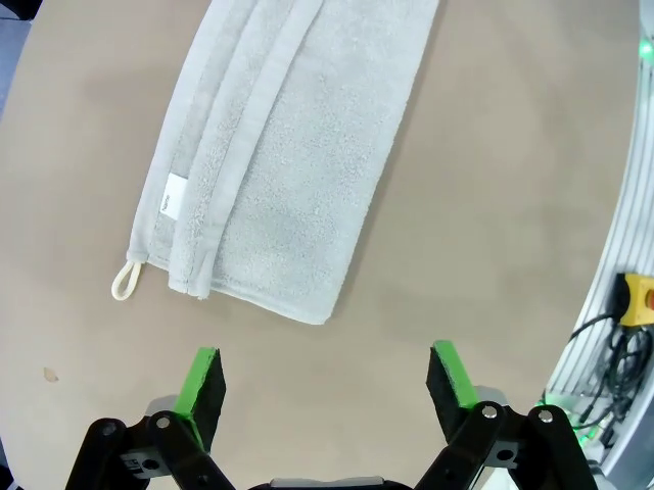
Query: Find the distance between pixel x=611, y=221 and the camera.
(A) 0.299 metres (B) 0.174 metres
Result: A
Query: What's farther from the viewpoint: pixel x=122, y=98 or pixel x=374, y=353?
(A) pixel x=122, y=98 (B) pixel x=374, y=353
Result: B
Query: Is the towel at x=276, y=164 more than 0.1 metres from where the picture was taken?
(A) No (B) Yes
Result: B
Query: Guess how far pixel x=532, y=119 is from the lens.
(A) 0.273 metres (B) 0.160 metres
Result: A
Query: Is pixel x=282, y=160 at less than 0.13 metres from the camera?
(A) Yes (B) No
Result: B
Query: Estimate, in the real 3D scene, the distance from pixel x=611, y=221 to the towel at x=276, y=164.
(A) 0.199 metres (B) 0.550 metres (C) 0.331 metres
Result: C
